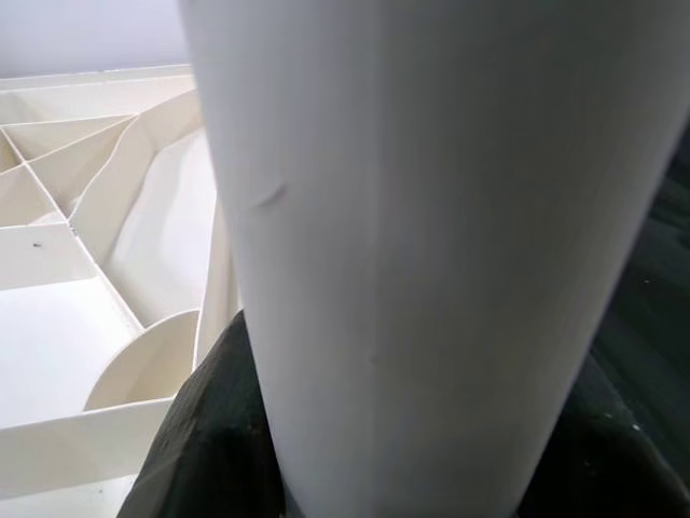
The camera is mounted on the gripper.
Question: How far does the spot at column 154, row 457 lie from the point of view of this shot?
Answer: 5.8 centimeters.

Question: How far does the spot at column 276, row 458 lie from the point of view of this shot?
Answer: 6.3 centimeters.

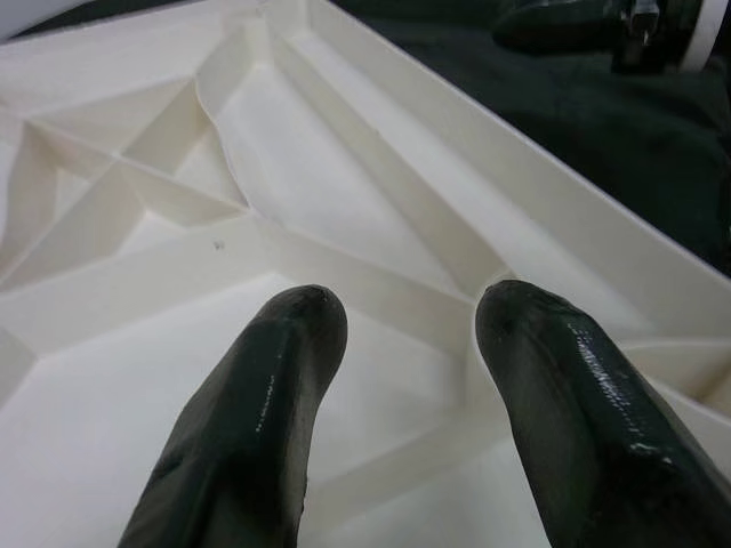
Question: How far does the spot at column 273, row 79 lie from the point of view of this shot?
Answer: 29.9 centimeters.

Question: How far does the spot at column 591, row 274 lie from the point of view of this shot?
Answer: 17.1 centimeters.

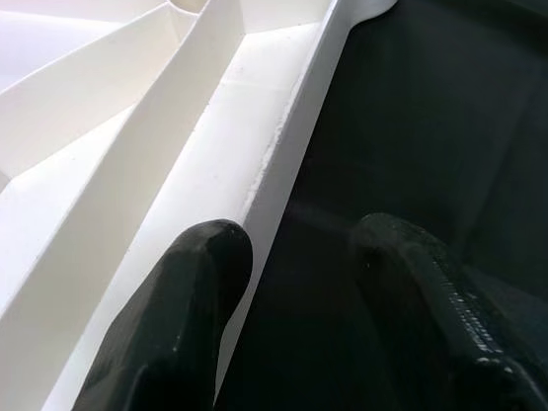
Question: How far does the spot at column 512, row 62 lie from the point of view of this shot?
Answer: 19.4 centimeters.

Question: How far does the spot at column 225, row 287 lie from the point of view of this shot?
Answer: 8.3 centimeters.

